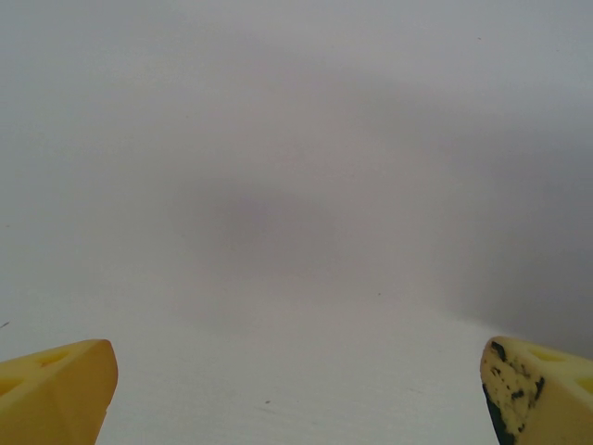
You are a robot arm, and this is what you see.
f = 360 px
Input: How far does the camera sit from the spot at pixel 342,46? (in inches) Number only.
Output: 11.0
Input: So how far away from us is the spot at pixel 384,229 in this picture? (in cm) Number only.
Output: 24.0
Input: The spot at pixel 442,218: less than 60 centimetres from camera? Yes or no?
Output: Yes
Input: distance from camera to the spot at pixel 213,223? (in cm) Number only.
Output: 22.3
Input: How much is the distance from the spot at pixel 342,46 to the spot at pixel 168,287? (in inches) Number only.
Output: 8.6
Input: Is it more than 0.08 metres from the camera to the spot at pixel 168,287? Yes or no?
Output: Yes
